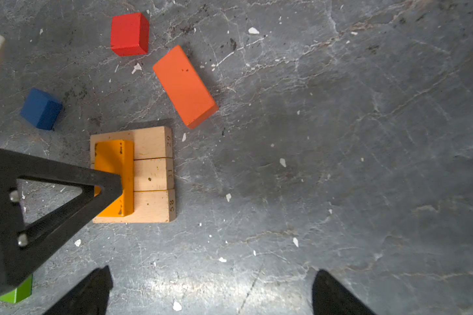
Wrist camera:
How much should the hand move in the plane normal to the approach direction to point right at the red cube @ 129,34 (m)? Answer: 0.069 m left, 0.089 m up
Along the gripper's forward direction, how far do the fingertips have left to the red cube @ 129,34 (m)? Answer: 0.159 m
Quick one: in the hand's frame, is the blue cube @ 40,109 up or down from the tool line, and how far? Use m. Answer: 0.027 m up
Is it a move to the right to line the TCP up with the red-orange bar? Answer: no
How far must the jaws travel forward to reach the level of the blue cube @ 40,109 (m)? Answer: 0.153 m
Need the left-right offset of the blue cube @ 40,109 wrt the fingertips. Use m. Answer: 0.164 m left
